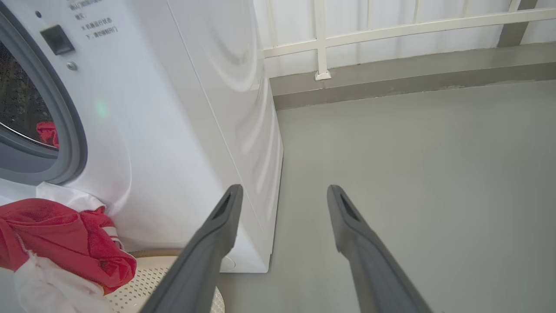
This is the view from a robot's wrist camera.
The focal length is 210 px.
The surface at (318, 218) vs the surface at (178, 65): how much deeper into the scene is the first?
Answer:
12.5 inches
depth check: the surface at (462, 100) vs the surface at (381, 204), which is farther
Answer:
The surface at (462, 100)
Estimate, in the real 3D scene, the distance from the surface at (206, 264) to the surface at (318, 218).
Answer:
18.6 inches
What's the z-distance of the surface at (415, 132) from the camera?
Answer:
26.2 inches
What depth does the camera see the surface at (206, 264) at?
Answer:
2.5 inches
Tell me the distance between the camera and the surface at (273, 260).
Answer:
17.9 inches
